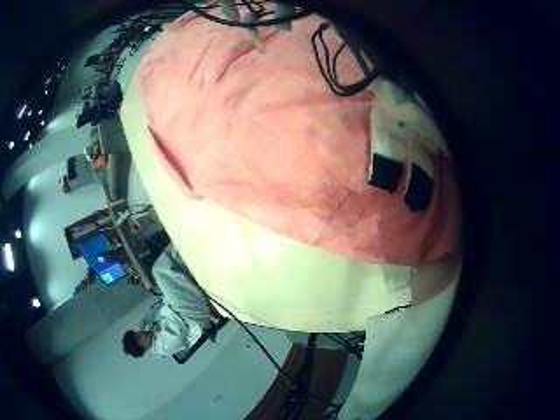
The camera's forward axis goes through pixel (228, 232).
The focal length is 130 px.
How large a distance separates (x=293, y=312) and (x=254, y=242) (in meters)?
0.13

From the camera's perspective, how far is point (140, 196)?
7.813 feet

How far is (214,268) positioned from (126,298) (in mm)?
2417

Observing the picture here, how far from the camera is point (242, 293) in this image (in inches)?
9.05

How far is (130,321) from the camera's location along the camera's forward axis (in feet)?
4.80

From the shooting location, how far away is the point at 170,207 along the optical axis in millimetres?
256

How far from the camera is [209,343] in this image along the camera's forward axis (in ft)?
5.00

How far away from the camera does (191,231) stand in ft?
0.80

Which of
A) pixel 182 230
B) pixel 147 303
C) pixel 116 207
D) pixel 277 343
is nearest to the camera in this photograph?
pixel 182 230

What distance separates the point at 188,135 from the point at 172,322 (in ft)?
3.68

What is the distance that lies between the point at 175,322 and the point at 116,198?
3.74m

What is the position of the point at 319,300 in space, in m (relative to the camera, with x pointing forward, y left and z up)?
(0.136, -0.117, -0.087)

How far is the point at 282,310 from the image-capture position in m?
0.18

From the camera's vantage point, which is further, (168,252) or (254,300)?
(168,252)

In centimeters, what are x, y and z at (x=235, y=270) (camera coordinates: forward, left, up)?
(21.2, -1.1, -6.3)

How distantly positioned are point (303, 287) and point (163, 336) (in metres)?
1.12

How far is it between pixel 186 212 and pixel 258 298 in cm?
19.7

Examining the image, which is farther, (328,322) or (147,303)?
(147,303)

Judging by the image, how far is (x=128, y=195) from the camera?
2993 mm

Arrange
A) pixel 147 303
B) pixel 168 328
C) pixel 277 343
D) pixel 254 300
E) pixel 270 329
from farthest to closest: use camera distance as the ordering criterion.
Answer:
pixel 147 303, pixel 270 329, pixel 277 343, pixel 168 328, pixel 254 300

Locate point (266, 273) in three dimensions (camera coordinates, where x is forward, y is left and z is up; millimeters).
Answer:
(173, -52, -57)

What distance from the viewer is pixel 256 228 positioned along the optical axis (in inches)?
6.01
